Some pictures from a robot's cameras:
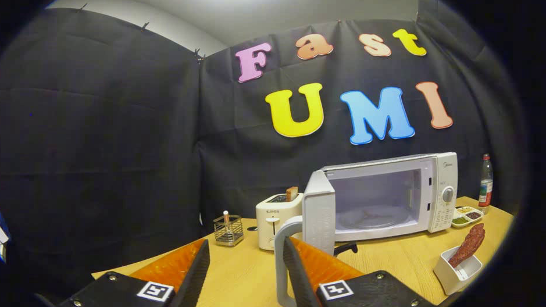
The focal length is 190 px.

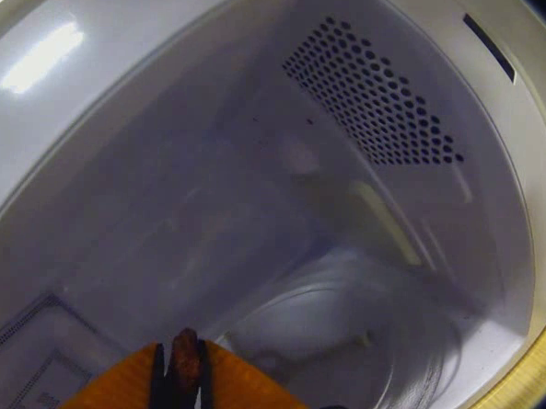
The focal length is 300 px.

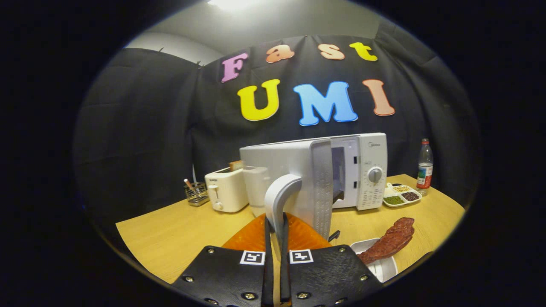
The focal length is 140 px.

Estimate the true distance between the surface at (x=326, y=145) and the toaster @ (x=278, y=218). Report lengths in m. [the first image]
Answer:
0.546 metres
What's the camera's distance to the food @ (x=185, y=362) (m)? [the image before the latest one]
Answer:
0.102 metres
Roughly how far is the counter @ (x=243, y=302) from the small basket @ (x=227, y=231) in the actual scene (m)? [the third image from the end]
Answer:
0.343 metres
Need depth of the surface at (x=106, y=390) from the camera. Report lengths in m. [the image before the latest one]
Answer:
0.073 metres
